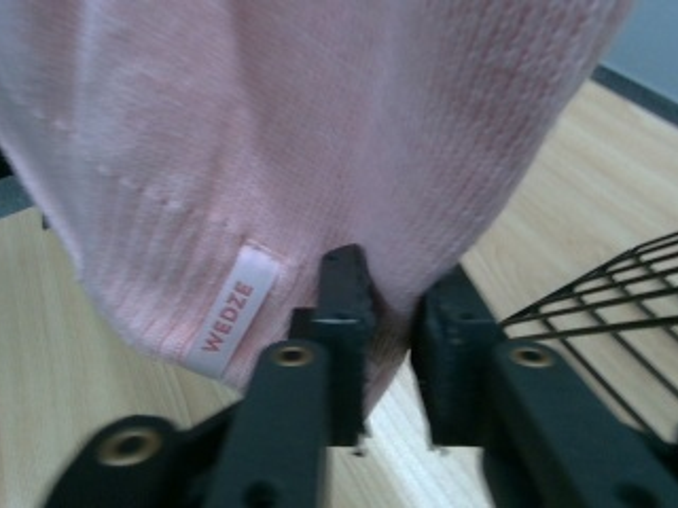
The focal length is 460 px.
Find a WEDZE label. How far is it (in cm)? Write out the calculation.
Location: (236, 307)
Opposite edges: (215, 304), (250, 323)
Size in pixels = √((250 - 215)² + (323 - 304)²) = 40 px
Real size ≈ 1.2 cm
Depth = focal length · real size / size in pixels = 460 · 1.2 / 40 = 13.8 cm
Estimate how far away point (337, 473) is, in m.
0.258
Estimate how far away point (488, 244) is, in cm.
35.3
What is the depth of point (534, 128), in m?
0.075
